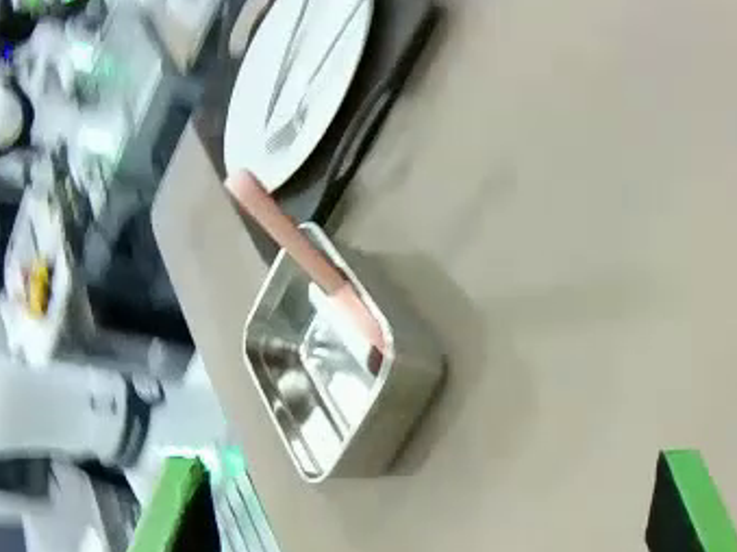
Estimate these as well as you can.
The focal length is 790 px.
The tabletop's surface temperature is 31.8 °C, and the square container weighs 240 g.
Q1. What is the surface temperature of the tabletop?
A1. 31.8 °C

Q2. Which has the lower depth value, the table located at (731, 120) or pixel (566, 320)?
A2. The table located at (731, 120)

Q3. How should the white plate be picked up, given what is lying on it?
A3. Keep it level so the cutlery doesn't slide off.

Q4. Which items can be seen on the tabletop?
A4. square container, pinkish-handled utensil, white plate, fork, dark tray

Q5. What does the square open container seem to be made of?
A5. shiny metal

